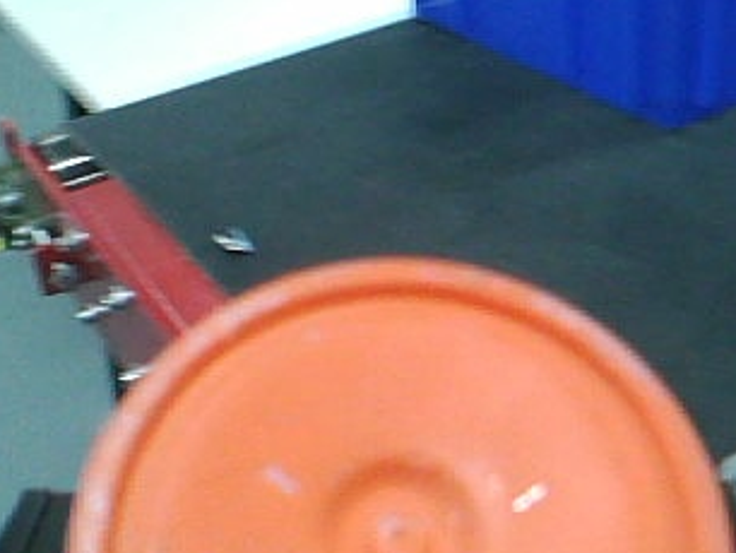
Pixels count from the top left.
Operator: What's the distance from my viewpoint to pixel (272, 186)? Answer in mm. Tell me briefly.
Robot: Pixel (272, 186) sits 783 mm from the camera.
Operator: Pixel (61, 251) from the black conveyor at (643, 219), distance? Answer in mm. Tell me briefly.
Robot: From pixel (61, 251) to the black conveyor at (643, 219) it is 333 mm.
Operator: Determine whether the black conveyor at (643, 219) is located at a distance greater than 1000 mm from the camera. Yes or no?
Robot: No
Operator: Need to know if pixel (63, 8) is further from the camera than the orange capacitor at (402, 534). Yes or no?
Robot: Yes
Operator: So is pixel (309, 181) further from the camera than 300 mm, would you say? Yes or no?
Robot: Yes
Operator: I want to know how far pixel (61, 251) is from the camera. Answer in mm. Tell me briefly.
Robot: Along the camera's viewing axis, pixel (61, 251) is 669 mm out.
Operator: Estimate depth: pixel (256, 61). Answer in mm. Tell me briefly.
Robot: Pixel (256, 61) has a depth from the camera of 992 mm.
